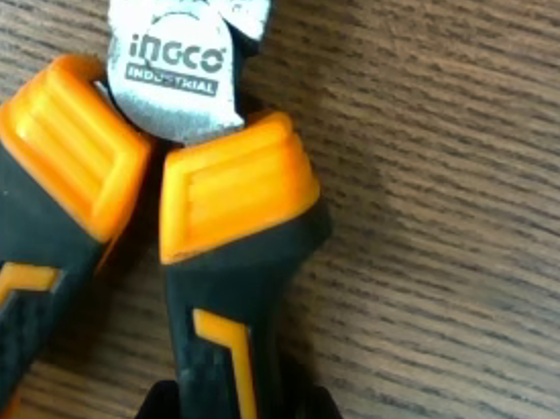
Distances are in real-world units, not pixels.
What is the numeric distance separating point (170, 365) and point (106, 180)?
0.036 metres

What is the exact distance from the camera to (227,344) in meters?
0.079

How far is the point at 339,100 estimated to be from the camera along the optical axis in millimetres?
89

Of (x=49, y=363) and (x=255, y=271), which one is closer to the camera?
(x=255, y=271)

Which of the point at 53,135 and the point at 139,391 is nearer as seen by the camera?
the point at 53,135

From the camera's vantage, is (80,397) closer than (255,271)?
No

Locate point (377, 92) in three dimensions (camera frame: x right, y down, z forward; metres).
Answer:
(0.013, -0.016, 0.088)

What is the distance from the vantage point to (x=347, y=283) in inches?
3.75

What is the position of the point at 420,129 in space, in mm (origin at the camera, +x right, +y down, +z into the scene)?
(19, -11, 89)

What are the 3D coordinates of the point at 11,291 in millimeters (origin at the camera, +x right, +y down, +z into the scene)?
(-33, 10, 79)

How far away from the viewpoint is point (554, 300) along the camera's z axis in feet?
0.308

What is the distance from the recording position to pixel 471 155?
0.294 ft

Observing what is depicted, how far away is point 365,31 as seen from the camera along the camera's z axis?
86 millimetres

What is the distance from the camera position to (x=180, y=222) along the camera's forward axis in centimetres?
7.6

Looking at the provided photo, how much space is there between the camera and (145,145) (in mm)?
78

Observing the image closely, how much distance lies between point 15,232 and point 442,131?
56 mm

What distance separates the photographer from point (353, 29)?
0.086 m

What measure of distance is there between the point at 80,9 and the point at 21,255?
3.5 centimetres

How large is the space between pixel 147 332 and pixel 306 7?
0.052m

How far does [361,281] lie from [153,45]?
4.4 cm
